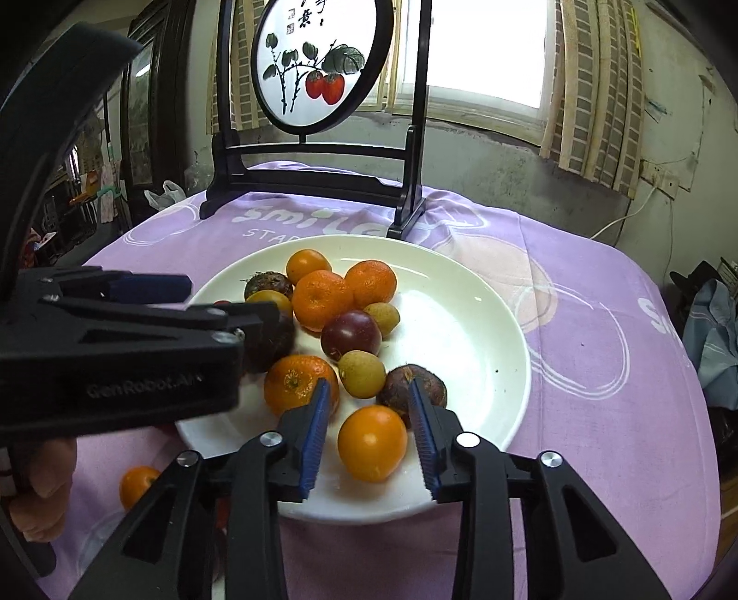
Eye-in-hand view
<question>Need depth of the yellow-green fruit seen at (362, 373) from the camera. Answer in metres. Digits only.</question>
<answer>0.152</answer>
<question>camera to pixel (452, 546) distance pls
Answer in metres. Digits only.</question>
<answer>0.110</answer>
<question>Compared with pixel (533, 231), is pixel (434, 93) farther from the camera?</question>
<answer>yes</answer>
